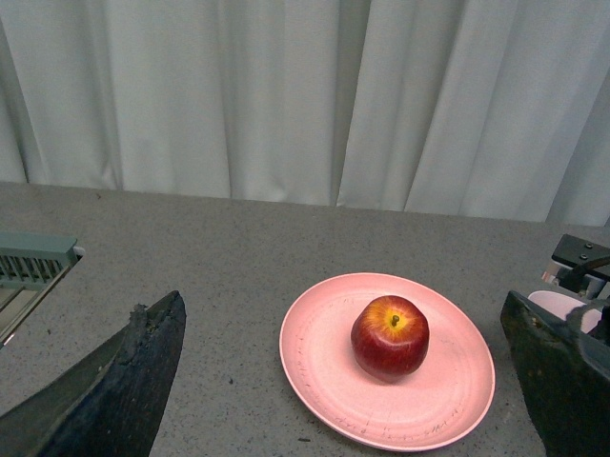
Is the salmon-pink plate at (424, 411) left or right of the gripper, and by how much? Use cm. 10.9 cm right
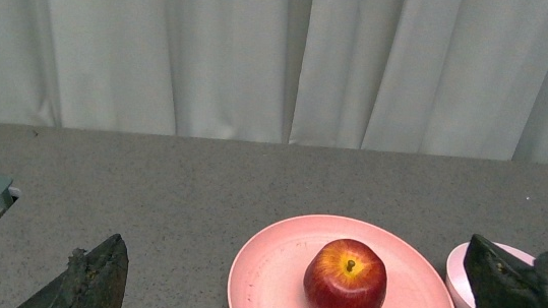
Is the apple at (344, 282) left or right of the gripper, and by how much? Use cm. 7.2 cm right
